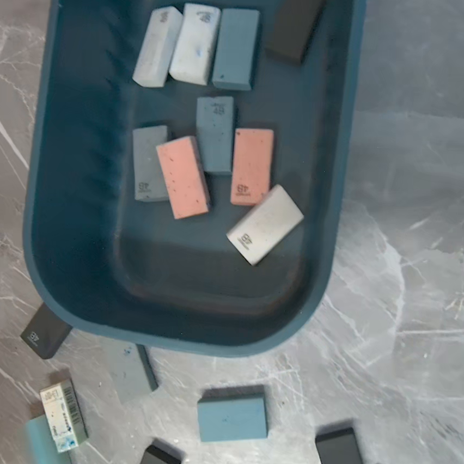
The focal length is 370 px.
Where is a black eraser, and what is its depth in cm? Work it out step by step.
Position in the image: (293, 22)
Opposite edges: (277, 11), (315, 26)
Apparent size = sqrt((315 - 277)^2 + (26 - 11)^2) = 41 px
True size: about 2.6 cm
Depth = focal length * true size / apparent size = 370 * 2.6 / 41 = 23.5 cm
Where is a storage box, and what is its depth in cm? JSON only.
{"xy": [73, 201], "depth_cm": 22.2}
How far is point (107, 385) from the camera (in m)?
0.259
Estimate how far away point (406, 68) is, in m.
0.232
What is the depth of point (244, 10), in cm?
23.5
